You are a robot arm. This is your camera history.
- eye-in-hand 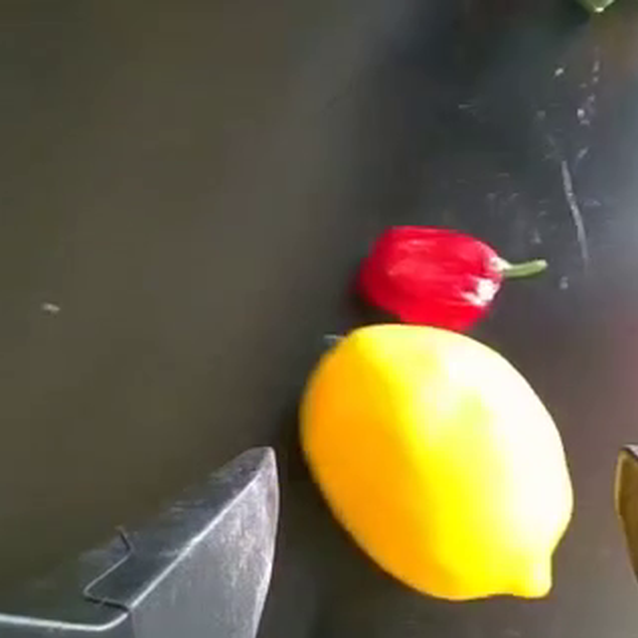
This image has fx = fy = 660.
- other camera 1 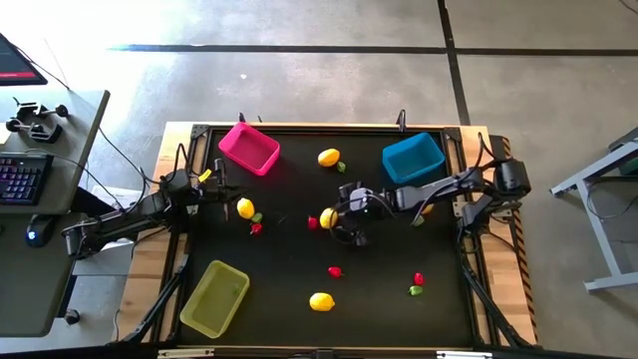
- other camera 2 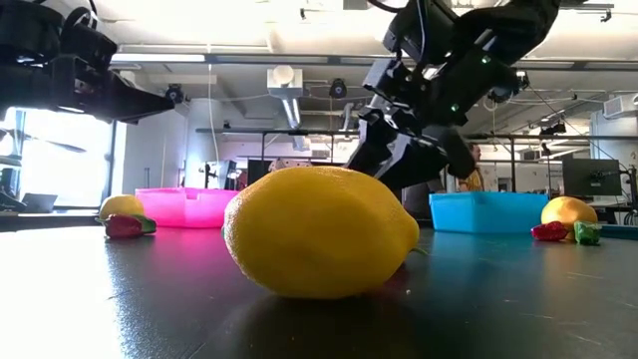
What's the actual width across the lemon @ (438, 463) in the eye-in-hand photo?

5.9 cm

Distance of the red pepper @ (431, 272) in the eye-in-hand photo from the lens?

17.7 cm

